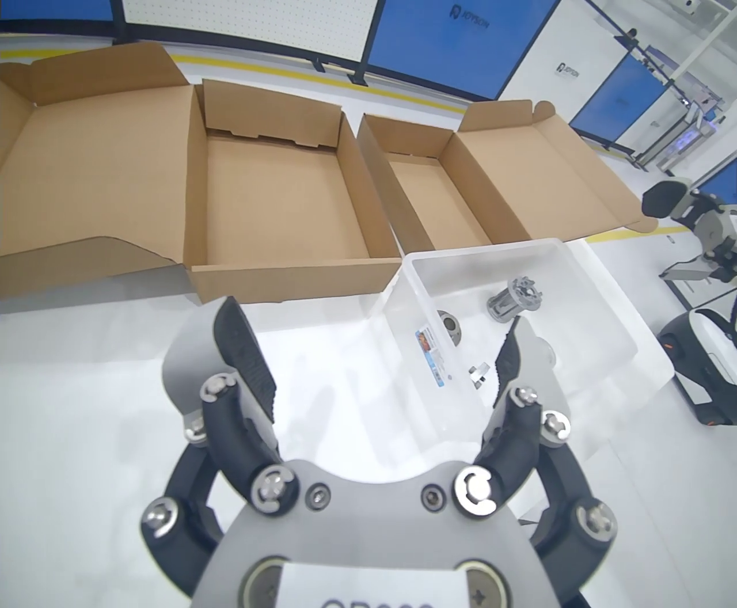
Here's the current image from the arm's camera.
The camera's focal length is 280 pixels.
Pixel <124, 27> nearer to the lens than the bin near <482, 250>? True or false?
false
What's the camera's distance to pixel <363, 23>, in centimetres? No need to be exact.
145 centimetres
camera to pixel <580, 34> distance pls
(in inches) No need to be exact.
73 inches
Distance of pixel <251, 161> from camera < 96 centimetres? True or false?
true
